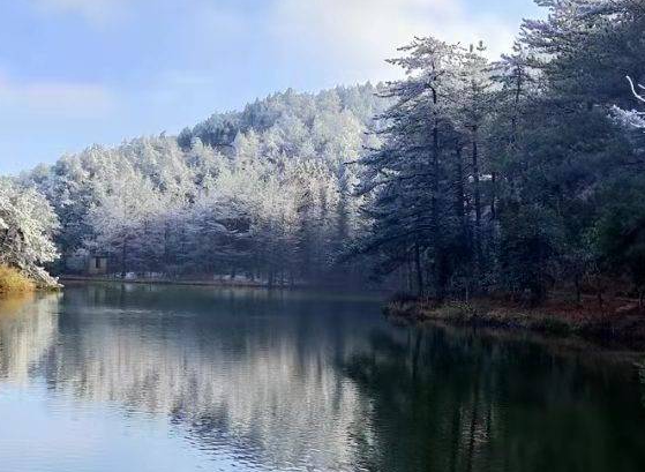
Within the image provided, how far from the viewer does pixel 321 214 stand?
7359 centimetres

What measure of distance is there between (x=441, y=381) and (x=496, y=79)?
72.7ft

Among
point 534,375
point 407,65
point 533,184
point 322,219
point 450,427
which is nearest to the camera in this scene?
point 450,427

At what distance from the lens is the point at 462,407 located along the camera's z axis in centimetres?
1417

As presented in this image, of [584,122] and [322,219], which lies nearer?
[584,122]

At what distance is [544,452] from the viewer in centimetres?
1130

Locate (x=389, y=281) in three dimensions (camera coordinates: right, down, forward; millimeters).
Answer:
(4926, 3395, 67372)

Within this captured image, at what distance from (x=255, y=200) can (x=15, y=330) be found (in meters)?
54.9

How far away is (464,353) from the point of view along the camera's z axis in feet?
73.3

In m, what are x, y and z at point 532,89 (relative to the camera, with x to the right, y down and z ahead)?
(8.79, -6.22, 38.62)

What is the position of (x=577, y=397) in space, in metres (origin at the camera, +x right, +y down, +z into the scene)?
(4.28, 2.75, 15.63)

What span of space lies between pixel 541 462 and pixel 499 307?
71.2 feet

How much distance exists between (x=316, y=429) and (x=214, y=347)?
9.59m

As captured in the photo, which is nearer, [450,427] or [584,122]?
[450,427]

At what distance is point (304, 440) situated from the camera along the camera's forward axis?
11.3m

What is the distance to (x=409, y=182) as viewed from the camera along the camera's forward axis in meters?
36.7

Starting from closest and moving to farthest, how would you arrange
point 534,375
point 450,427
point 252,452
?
point 252,452, point 450,427, point 534,375

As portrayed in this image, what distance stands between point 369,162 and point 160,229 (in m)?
45.1

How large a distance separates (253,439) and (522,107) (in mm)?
25609

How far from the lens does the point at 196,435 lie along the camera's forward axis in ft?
36.7

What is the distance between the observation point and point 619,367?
64.4 feet

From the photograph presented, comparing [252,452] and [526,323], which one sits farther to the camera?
[526,323]

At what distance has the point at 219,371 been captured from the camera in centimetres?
1712
